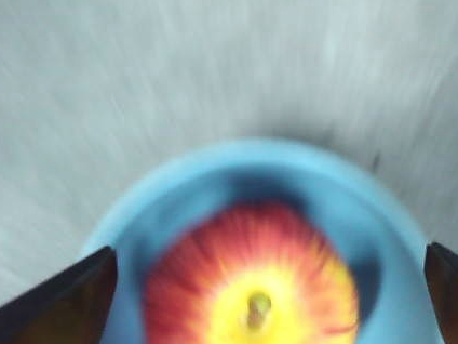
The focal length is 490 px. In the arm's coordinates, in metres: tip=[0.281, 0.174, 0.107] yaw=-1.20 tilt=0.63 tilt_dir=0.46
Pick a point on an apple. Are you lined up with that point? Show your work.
Apple: at (254, 319)
Going straight down, the gripper lands at: (278, 262)
Offset right in the image ~ -0.006 m
Offset up in the image ~ -0.016 m
Image right, in the arm's axes = (cos(yaw), sin(yaw)) = (cos(-1.20), sin(-1.20)) = (0.362, -0.932)
Image up, in the arm's axes = (-sin(yaw), cos(yaw)) = (0.932, 0.362)
Move = offset right * image right + offset up * image up = -0.006 * (0.362, -0.932) + (-0.016) * (0.932, 0.362) = (-0.017, 0.000) m
Goal = tip + move = (0.281, 0.174) + (-0.017, 0.000) = (0.264, 0.174) m
Distance to move = sqrt((-0.017)**2 + 0.000**2) = 0.017 m
Lined up (within 0.02 m)? 0.017 < 0.02, so yes
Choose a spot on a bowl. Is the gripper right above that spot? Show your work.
Bowl: at (392, 264)
Going straight down, the gripper lands at: (278, 262)
Offset right in the image ~ 0.040 m
Offset up in the image ~ 0.001 m
Image right, in the arm's axes = (cos(yaw), sin(yaw)) = (cos(-1.20), sin(-1.20)) = (0.362, -0.932)
Image up, in the arm's axes = (-sin(yaw), cos(yaw)) = (0.932, 0.362)
Move = offset right * image right + offset up * image up = 0.040 * (0.362, -0.932) + 0.001 * (0.932, 0.362) = (0.015, -0.037) m
Goal = tip + move = (0.281, 0.174) + (0.015, -0.037) = (0.296, 0.137) m
Distance to move = sqrt(0.015**2 + (-0.037)**2) = 0.040 m
Lined up (within 0.02 m)? 0.040 >= 0.02, so no
